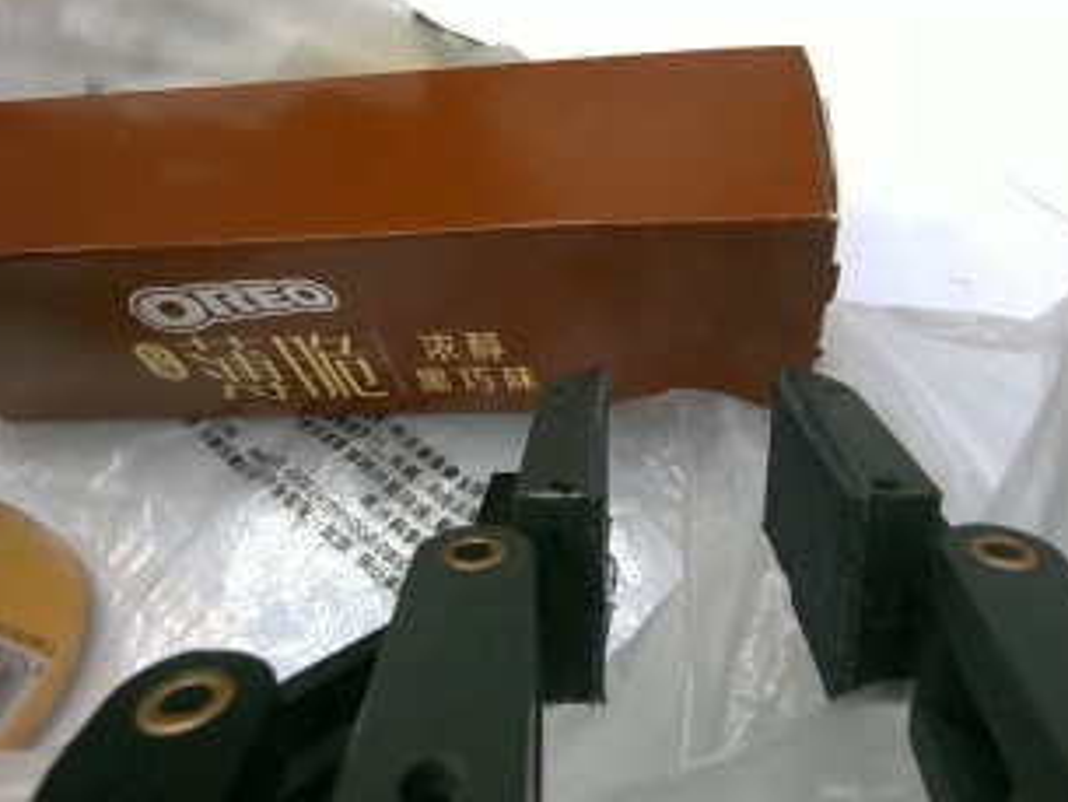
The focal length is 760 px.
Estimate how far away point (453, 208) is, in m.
0.111
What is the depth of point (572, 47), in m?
0.260
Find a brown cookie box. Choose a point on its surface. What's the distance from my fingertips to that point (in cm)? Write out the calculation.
Where the fingertips would meet: at (685, 439), depth ≈ 11.2 cm
Brown cookie box: at (358, 225), depth ≈ 10.9 cm
Forward = object depth - fingertip depth = 10.9 - 11.2 = -0.3 cm
Right of the fingertips ≈ -4.7 cm
Down from the fingertips ≈ -3.1 cm
Distance = √(forward² + right² + down²) = √((-0.3)² + (-4.7)² + (-3.1)²) = 5.6 cm
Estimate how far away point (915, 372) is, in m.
0.172
